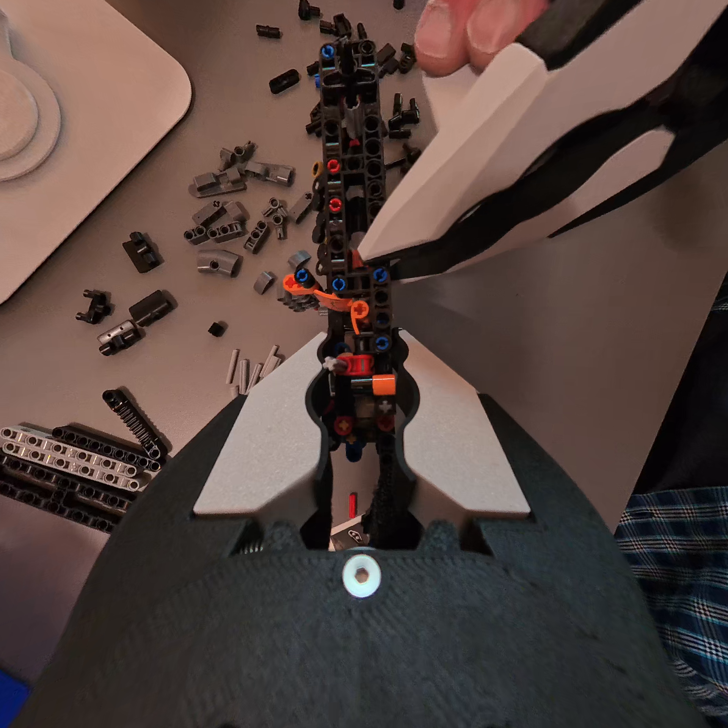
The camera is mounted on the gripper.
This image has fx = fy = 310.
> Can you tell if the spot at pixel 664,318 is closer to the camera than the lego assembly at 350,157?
Nope.
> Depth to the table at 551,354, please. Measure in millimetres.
230 millimetres.
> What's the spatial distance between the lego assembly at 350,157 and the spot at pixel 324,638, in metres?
0.141 metres.
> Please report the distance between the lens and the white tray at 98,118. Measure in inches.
8.3 inches.
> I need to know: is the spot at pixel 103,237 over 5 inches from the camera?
Yep.
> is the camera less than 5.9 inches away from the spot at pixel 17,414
Nope.
